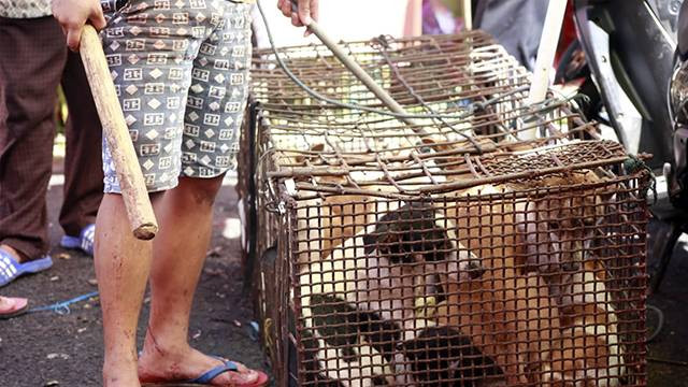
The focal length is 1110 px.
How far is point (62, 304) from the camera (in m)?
4.367
